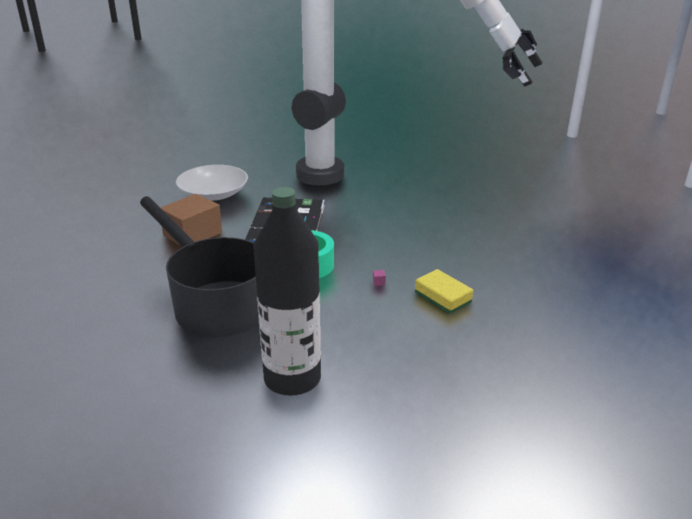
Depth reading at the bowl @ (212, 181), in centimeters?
162cm.
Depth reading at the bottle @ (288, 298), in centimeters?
91cm.
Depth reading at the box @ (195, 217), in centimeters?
135cm.
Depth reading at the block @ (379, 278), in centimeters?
124cm.
